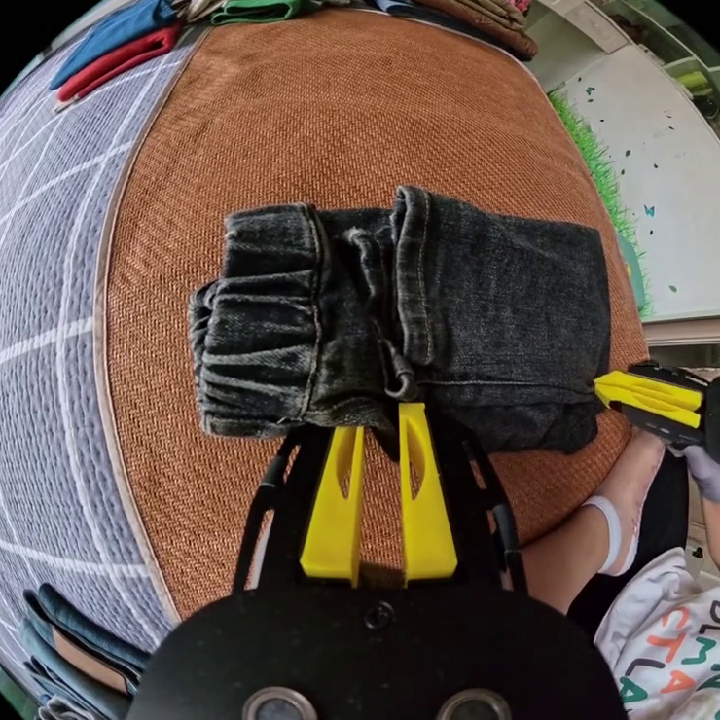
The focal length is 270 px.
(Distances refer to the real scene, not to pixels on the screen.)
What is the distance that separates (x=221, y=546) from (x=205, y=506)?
0.041 m

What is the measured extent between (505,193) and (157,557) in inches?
23.82

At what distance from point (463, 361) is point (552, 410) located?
0.124 metres

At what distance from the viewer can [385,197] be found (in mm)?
275

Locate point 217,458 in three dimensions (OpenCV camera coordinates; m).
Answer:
(-0.126, 0.081, 0.210)

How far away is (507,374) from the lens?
236 mm

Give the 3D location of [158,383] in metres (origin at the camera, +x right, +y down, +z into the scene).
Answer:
(-0.181, 0.014, 0.208)

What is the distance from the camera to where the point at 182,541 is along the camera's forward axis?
0.615ft

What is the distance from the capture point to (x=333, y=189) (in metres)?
0.266

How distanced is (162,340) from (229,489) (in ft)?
0.481

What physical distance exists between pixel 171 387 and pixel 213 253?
126 millimetres

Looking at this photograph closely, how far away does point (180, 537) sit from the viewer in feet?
0.619

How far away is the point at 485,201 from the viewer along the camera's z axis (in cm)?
31.2

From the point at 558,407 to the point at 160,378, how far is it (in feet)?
1.320

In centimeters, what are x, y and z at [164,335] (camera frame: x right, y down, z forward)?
(-17.6, -2.9, 21.4)

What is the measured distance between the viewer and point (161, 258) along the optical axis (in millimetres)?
217

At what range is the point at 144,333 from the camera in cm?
21.0

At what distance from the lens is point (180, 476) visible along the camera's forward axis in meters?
0.200
